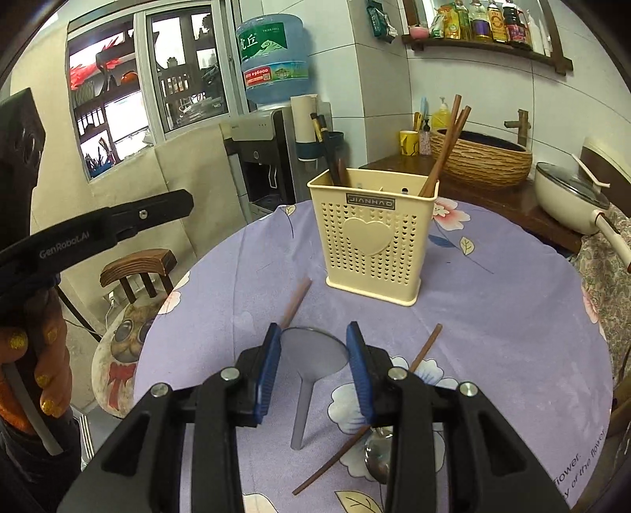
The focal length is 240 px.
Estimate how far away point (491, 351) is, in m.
0.218
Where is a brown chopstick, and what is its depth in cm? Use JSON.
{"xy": [362, 431], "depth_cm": 18.7}
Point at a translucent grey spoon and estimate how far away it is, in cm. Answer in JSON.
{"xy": [314, 351], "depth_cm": 13.6}
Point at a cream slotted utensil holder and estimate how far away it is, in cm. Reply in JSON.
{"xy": [373, 225], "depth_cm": 25.4}
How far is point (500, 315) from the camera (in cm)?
25.1
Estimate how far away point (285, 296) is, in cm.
34.9
